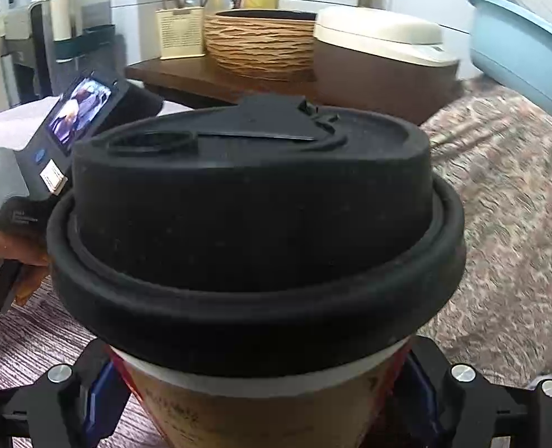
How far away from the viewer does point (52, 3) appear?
2.120 feet

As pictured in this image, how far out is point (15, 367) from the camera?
184 mm

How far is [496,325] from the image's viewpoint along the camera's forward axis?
0.543 m

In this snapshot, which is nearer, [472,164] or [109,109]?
[109,109]

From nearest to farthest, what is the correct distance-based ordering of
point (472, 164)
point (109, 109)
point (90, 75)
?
1. point (109, 109)
2. point (90, 75)
3. point (472, 164)

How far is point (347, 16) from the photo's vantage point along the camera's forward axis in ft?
1.491

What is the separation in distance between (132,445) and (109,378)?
0.142 m

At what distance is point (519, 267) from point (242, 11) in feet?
2.897

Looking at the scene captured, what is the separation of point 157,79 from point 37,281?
2.439 feet

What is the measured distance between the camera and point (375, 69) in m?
0.466

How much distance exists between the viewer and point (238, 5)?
3.184ft

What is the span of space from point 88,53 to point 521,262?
1159 mm

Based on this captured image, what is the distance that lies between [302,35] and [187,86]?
0.981 ft

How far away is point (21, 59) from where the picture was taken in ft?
2.626

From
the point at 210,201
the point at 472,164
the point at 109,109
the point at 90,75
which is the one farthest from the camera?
the point at 472,164

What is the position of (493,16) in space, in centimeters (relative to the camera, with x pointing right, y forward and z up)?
(37.4, 41.2, 34.6)

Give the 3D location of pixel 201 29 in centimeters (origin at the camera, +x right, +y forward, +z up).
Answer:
(-21.3, 86.9, 57.1)

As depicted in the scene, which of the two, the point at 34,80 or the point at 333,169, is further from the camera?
the point at 34,80

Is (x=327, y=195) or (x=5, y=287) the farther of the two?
(x=5, y=287)

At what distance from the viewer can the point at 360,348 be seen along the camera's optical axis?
0.164ft

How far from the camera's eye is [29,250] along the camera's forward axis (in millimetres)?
154

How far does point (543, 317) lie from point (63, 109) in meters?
0.748

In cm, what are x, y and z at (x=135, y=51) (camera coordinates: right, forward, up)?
(-42.7, 89.0, 52.8)
